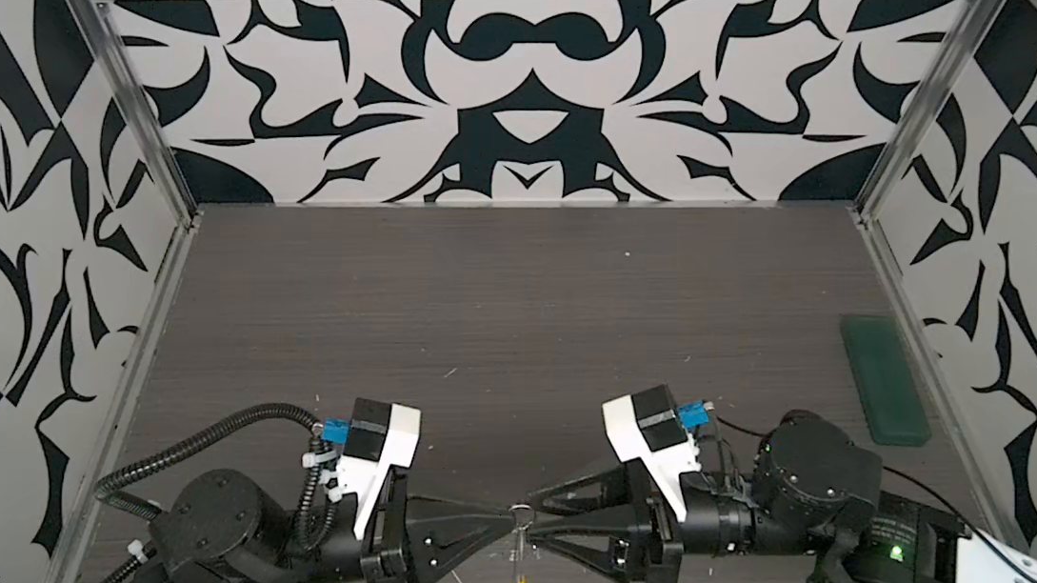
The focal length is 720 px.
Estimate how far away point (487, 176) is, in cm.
121.8
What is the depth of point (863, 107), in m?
1.129
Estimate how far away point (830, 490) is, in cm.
43.5
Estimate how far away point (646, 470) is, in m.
0.469
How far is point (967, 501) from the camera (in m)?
0.925
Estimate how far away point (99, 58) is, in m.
1.014
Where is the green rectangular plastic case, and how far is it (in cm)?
(883, 362), 103.1 cm
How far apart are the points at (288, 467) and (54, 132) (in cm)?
68.5
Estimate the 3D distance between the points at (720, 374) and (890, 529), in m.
0.547
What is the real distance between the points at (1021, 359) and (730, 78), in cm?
54.4
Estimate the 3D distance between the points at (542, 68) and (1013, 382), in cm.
76.8
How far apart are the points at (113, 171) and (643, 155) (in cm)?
82.2
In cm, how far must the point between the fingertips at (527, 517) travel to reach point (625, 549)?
7.2
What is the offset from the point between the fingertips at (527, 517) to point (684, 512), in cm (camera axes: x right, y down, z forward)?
10.4, -1.6, -3.8
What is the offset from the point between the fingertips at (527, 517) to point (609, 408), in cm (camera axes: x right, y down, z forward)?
5.3, -8.8, -4.6
